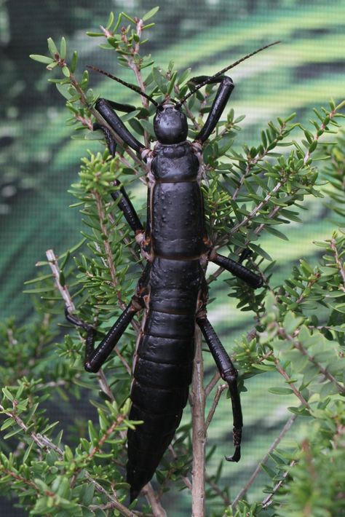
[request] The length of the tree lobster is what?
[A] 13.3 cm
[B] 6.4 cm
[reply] A
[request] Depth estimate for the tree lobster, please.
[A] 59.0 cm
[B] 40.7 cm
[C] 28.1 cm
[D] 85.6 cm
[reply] C
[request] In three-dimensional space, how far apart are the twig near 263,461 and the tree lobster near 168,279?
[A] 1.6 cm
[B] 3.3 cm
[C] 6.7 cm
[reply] C
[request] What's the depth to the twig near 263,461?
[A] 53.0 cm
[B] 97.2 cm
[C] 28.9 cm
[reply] C
